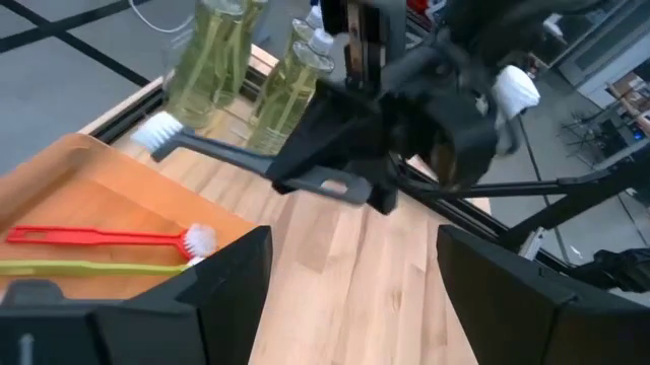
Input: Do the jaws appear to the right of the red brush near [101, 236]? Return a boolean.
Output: True
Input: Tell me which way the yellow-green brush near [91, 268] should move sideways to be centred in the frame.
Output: Right
